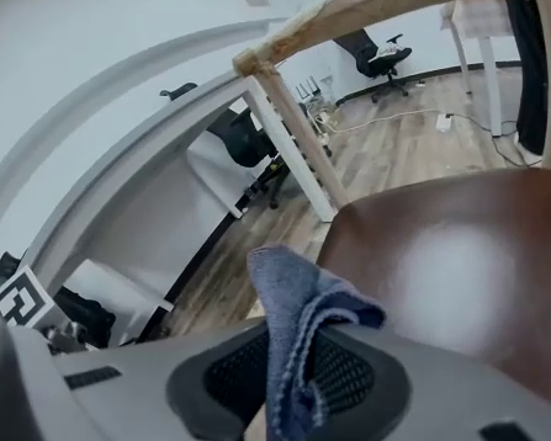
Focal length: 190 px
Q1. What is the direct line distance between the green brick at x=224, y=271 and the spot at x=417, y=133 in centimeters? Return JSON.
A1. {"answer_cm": null}

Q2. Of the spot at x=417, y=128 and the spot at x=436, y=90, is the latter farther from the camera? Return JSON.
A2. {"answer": true}

